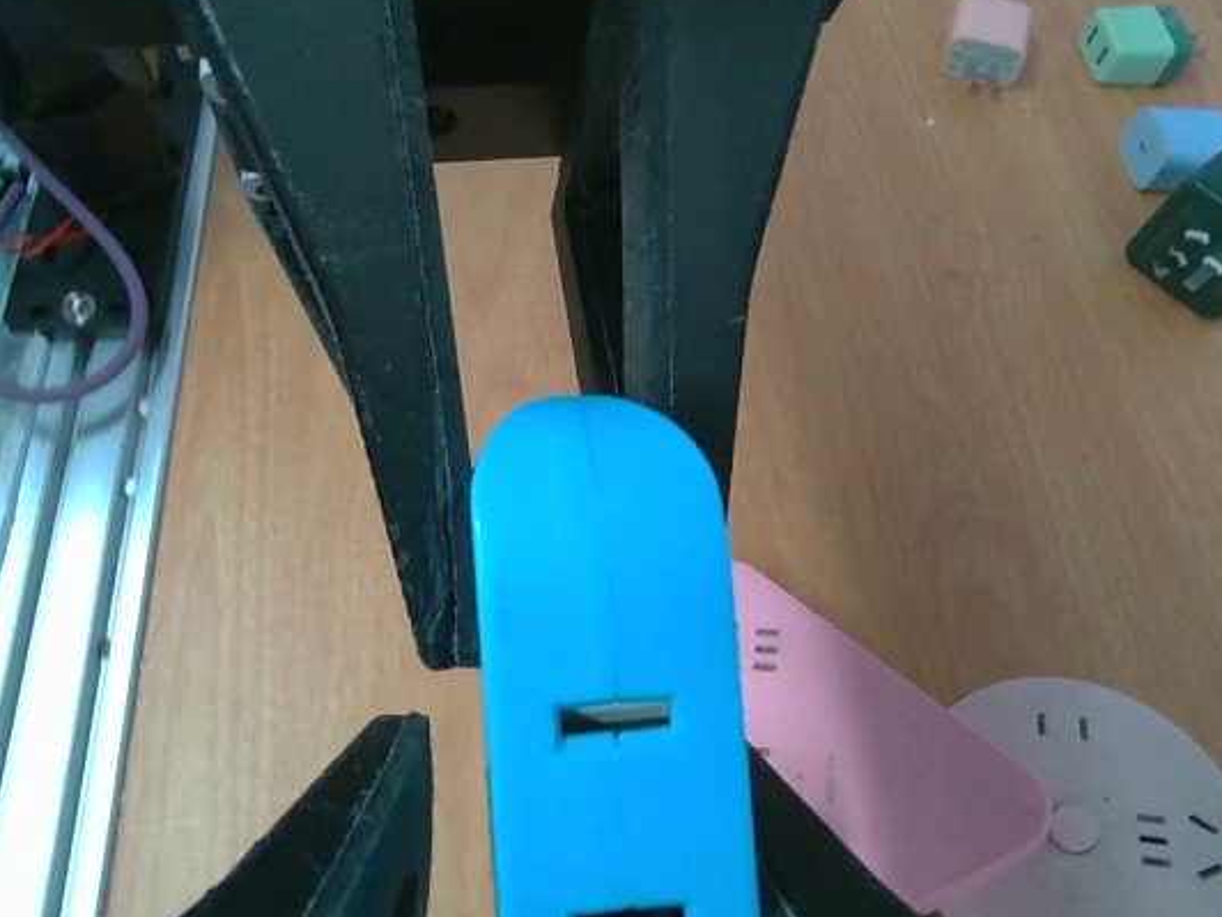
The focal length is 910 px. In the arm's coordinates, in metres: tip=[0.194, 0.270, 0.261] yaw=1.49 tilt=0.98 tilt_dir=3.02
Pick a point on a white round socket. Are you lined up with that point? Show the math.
White round socket: pixel (1133, 913)
Going straight down, the gripper lands at: (548, 761)
Error right in the image ≈ 0.191 m
Error up in the image ≈ -0.005 m
Image right, in the arm's axes = (cos(yaw), sin(yaw)) = (cos(1.49), sin(1.49)) = (0.081, 0.997)
Image up, in the arm's axes = (-sin(yaw), cos(yaw)) = (-0.997, 0.081)
Move = error right × image right + error up × image up = 0.191 × (0.081, 0.997) + (-0.005) × (-0.997, 0.081) = (0.020, 0.190) m
New position = tip + move = (0.194, 0.270) + (0.020, 0.190) = (0.214, 0.460) m
Distance to move = √(0.020² + 0.190²) = 0.191 m
Lined up (within 0.02 m)? 0.191 ≥ 0.02, so no
